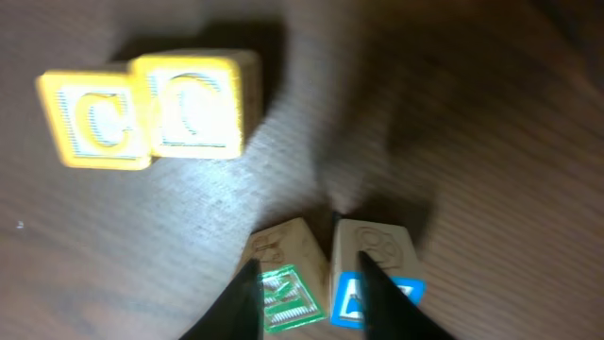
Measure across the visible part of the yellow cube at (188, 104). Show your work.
Physical size ≈ 3.8 cm
Endpoints: (137, 104), (260, 104)
Apparent size = 260 − 137 = 123 px
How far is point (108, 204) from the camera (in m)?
0.14
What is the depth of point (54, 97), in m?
0.09
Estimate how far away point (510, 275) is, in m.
0.14
